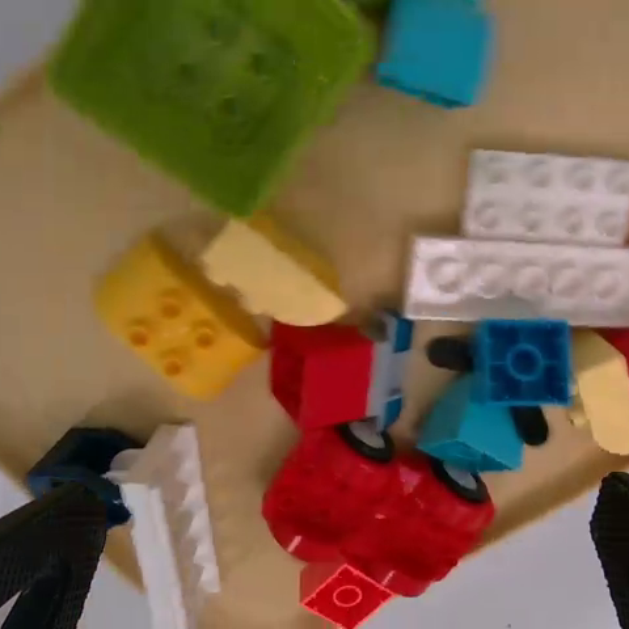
Operator: Q: how far are the fingertips from the blue block at (x=439, y=39)?
Robot: 13.4 cm
Operator: Determine the left-right offset of the yellow block at (x=157, y=304) from the fingertips.
Robot: 7.1 cm left
Operator: if the hand moves 20 cm straight ahead, does it still fall short of the yellow block at (x=157, y=304)
(Y/N)
Robot: N
